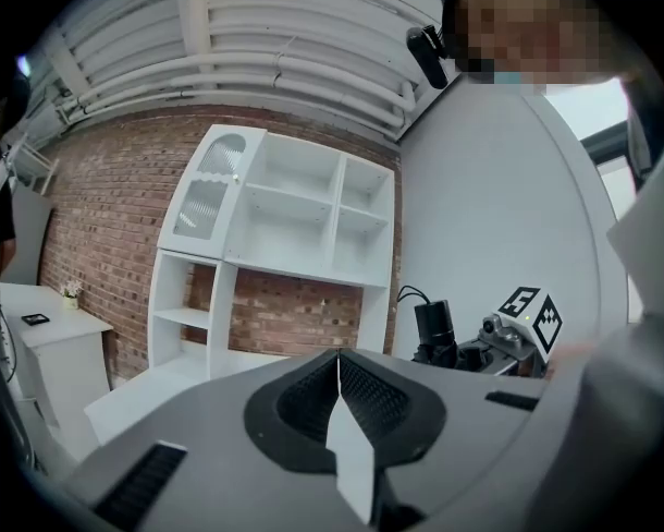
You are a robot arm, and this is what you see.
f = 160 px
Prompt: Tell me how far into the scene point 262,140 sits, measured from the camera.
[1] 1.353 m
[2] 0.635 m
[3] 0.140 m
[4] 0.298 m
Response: [2]

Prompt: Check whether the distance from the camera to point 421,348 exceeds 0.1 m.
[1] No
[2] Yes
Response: [2]

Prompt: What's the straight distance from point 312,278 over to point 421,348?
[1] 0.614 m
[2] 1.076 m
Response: [1]

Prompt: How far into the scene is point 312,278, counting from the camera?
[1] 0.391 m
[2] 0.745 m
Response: [2]

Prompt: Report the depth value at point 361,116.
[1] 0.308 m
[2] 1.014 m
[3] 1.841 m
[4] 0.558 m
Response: [2]

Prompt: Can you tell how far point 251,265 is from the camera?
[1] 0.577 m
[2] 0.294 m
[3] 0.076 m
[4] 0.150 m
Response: [1]

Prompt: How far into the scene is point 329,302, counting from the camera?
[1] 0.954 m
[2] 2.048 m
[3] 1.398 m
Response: [1]

